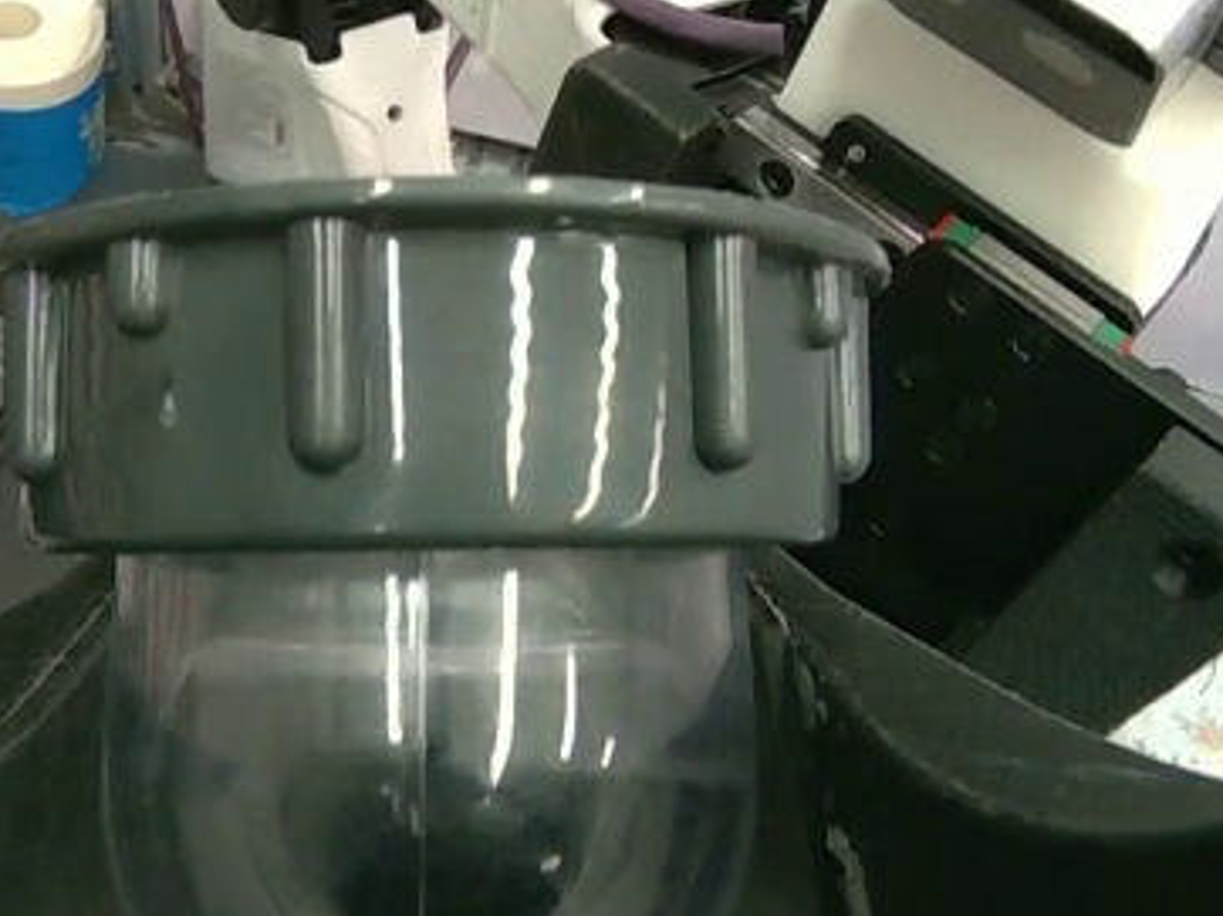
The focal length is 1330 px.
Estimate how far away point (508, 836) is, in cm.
9.5
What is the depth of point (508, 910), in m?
0.10
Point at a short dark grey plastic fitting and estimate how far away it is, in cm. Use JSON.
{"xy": [363, 359], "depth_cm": 9.0}
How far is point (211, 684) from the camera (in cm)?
10.2
